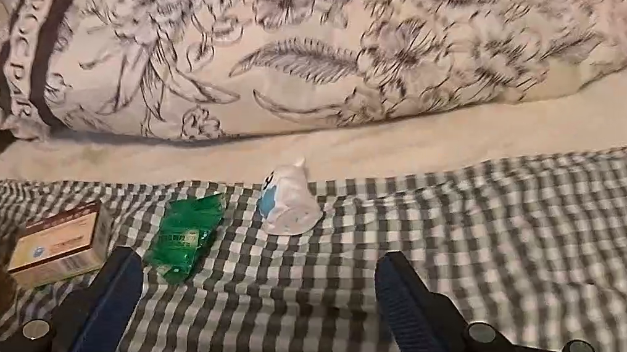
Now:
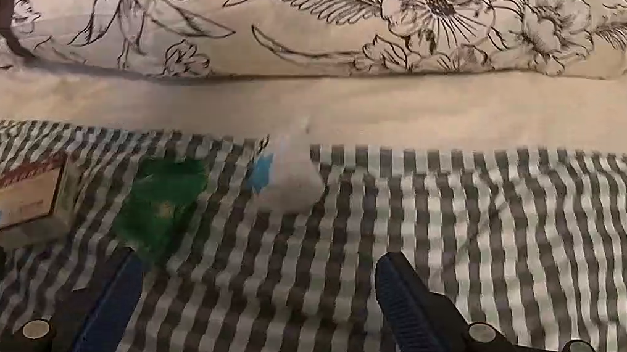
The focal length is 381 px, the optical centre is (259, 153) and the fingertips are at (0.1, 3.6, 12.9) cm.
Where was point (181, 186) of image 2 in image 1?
[202, 217]
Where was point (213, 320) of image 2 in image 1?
[235, 320]
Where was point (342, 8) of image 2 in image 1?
[325, 70]
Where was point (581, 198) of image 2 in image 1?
[543, 189]
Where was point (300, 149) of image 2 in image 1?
[299, 181]
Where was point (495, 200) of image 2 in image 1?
[466, 203]
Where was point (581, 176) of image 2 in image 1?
[542, 173]
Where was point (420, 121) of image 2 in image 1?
[398, 154]
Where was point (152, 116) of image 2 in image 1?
[172, 172]
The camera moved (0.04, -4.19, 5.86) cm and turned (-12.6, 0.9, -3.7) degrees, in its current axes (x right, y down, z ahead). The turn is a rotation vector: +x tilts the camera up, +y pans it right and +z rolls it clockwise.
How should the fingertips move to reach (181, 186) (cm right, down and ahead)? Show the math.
Match in image 1: (202, 217)
Lens distortion: small
With the camera's turn undone = (202, 217) rotated by (12.6, -0.9, 3.7) degrees = (195, 129)
Parallax in y = 129 − 186 = -57 px
Pixels from centre = 129 − 153 = -24 px
Depth = (focal length × move down − pixels from centre × move ahead) ÷ parallax = (381 × (-4.19) − (-24) × 5.86) ÷ (-57) = (-1596.39 − (-140.64)) ÷ (-57) = -1455.75 ÷ (-57) = 25.5 cm
Right of the camera = (x − centre x) × depth ÷ focal length = (181 − 259) × 25.5 ÷ 381 = -5.2 cm
Down from the camera = (y − centre y) × depth ÷ focal length = (186 − 153) × 25.5 ÷ 381 = 2.2 cm
Offset = (right, down, depth) − fingertips = (-5.2, 2.2, 25.5) − (0.1, 3.6, 12.9) = (-5.3, -1.4, 12.6) cm
If I closed now, would that point be between the fingertips? no
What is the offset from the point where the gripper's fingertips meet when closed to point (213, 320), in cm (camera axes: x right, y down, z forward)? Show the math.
Match in image 1: (235, 320)
Lens distortion: noticeable, but triangulation still works here
With the camera's turn undone = (235, 320) rotated by (12.6, -0.9, 3.7) degrees = (223, 226)
Parallax in y = 226 − 320 = -94 px
Pixels from centre = 226 − 153 = 73 px
Depth = (focal length × move down − pixels from centre × move ahead) ÷ parallax = (381 × (-4.19) − 73 × 5.86) ÷ (-94) = (-1596.39 − 427.78) ÷ (-94) = -2024.17 ÷ (-94) = 21.5 cm
Right of the camera ≈ -2.8 cm
Down from the camera ≈ 10.3 cm
Offset = (right, down, depth) − fingertips = (-2.8, 10.3, 21.5) − (0.1, 3.6, 12.9) = (-2.9, 6.7, 8.6) cm
If I closed now, would that point be between the fingertips? no
